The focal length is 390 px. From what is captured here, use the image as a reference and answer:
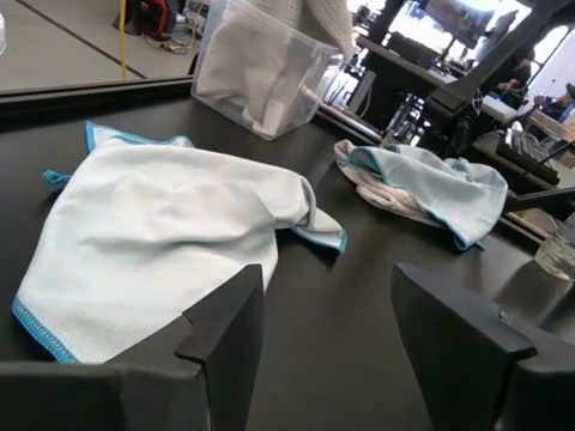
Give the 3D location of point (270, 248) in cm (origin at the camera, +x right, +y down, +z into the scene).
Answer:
(-1.5, 2.8, 32.6)

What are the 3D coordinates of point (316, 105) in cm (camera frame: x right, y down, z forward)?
(5.0, -18.8, 66.7)

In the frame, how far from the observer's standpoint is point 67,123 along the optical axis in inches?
14.54

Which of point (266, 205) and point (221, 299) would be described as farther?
point (266, 205)

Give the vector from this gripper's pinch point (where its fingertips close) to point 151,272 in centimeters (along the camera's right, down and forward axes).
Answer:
(-9.8, 1.6, 14.0)

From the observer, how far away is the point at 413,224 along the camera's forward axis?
1.726ft

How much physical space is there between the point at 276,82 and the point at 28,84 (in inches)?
83.99

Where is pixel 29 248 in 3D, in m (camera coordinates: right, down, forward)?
(-0.159, 0.020, 0.238)

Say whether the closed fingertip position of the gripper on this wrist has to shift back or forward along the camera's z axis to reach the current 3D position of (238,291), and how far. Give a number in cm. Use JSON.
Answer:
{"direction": "back", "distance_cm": 2.4}

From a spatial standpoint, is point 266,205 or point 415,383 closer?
point 415,383

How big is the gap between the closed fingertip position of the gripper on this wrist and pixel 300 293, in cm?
20.6

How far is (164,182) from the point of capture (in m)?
0.320

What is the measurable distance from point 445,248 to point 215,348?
498mm

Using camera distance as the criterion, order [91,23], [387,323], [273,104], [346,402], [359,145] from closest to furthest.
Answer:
[346,402], [387,323], [273,104], [359,145], [91,23]

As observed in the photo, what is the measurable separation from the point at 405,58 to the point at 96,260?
43.14 inches

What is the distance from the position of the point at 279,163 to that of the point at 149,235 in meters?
0.267

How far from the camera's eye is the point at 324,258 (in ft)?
1.202

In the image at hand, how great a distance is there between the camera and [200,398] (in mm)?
56

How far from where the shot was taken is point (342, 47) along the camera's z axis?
551mm

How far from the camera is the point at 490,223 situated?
586 mm

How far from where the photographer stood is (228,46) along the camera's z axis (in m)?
0.512

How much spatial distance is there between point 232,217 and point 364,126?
54.1cm

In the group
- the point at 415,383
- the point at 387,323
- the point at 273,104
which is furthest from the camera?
the point at 273,104

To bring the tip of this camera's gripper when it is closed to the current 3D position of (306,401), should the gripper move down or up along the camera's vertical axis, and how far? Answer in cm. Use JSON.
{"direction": "down", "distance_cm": 9.3}

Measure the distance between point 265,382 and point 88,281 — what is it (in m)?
0.121

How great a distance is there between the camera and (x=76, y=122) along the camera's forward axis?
374mm

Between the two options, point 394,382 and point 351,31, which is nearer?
point 394,382
